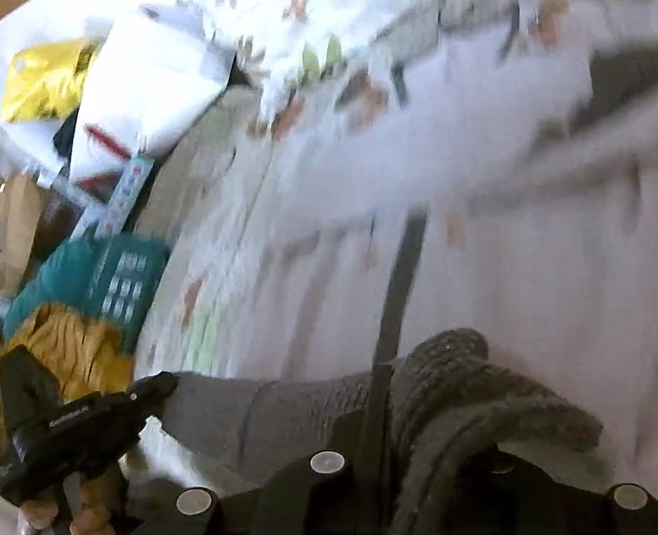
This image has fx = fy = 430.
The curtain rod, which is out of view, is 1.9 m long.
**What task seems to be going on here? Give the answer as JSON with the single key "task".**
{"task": "handling a grey knit garment on a bed"}

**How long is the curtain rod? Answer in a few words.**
1.9 m long

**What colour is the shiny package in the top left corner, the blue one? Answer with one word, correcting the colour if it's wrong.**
Yellow

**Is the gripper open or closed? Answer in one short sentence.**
The gripper looks closed on the grey knit fabric.

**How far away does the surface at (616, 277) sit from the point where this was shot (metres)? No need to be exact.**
0.18

